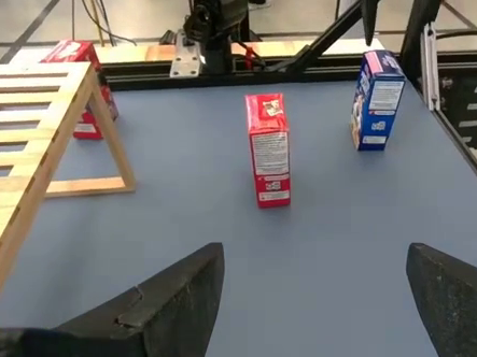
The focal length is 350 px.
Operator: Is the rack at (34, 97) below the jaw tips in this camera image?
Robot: No.
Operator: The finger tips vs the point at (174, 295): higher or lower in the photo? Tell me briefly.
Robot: The finger tips are higher in the photo.
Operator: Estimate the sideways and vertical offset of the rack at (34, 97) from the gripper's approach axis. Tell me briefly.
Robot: The gripper should go 22.6 cm left and 3.5 cm up.
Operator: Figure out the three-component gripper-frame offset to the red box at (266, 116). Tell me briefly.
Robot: That's 3.0 cm left, 1.0 cm up and 27.2 cm forward.
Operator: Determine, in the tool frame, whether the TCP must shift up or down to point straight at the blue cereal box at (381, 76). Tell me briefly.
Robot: Move up.
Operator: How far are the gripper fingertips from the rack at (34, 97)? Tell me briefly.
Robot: Looks like 31.0 cm.
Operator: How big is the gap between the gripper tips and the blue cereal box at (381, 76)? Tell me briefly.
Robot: Close to 37.9 cm.
